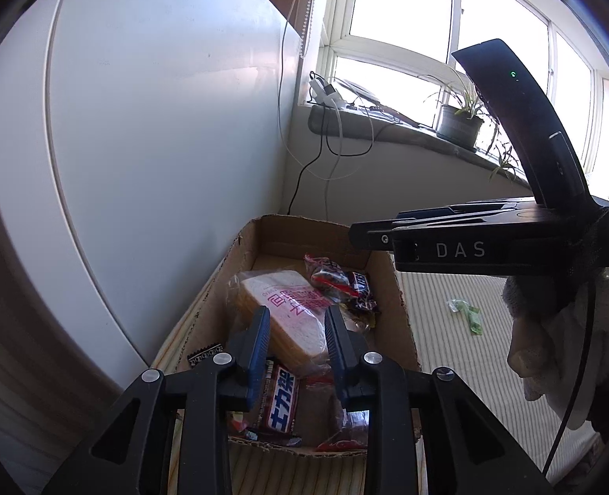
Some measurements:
(1) Quick one: the surface at (139, 270) or the surface at (477, 321), which is farther out from the camera?
Solution: I think the surface at (477, 321).
(2) What's the z-distance of the surface at (145, 400) from the camera? I need it in meters.
Solution: 0.049 m, roughly.
(3) Say the depth of the surface at (161, 127). I need it in meters.
Solution: About 0.149 m.
(4) Has the surface at (281, 415) got more than 0.2 m of space between it and the camera? Write 1 for yes and 0 for no.
Solution: 0
(5) How much distance separates the camera from the surface at (411, 161)? I need it in meters.
Solution: Somewhere near 0.598 m.
